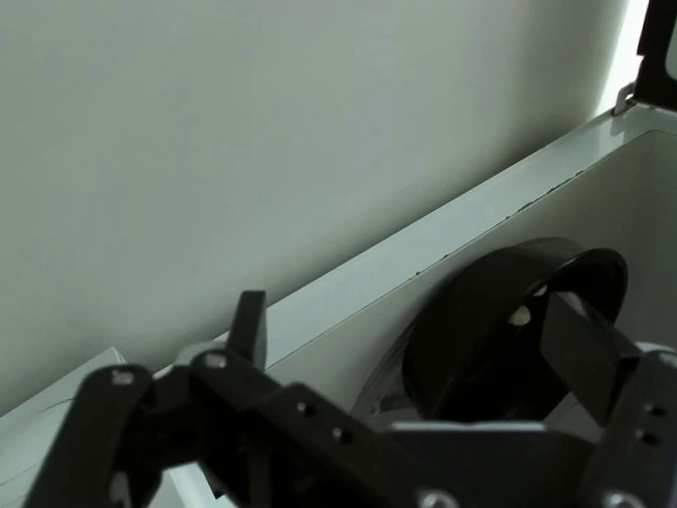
**Question:** Find the distance between the spot at pixel 192,289 and the camera. (Unit: centimeters) Number only.
**Answer:** 29.1

**Question:** What's the difference between how far the spot at pixel 433,32 is and how far the spot at pixel 46,89 is from the camera? (Unit: centimeters) Number only.
**Answer:** 10.2

**Question:** Is the spot at pixel 436,43 nearer than 76 centimeters to the camera or not? (Y/N)
**Answer:** Y

**Question:** If I drew a straight line from the spot at pixel 436,43 to the spot at pixel 521,165, how long would it be? (Unit: centimeters) Number only.
**Answer:** 12.5

**Question:** What is the Euclidean distance between the spot at pixel 192,289 and the spot at pixel 431,346? (Unit: centimeters) Number only.
**Answer:** 14.5

**Question:** what depth is the spot at pixel 354,185 at
(Unit: centimeters) Number only.
**Answer:** 32.5

**Question:** Say whether the spot at pixel 521,165 is located less than 20 centimeters from the camera that shot this. (Y/N)
**Answer:** N

**Question:** How far is the spot at pixel 354,185 away from the spot at pixel 433,32? (Unit: centimeters) Number only.
**Answer:** 9.8

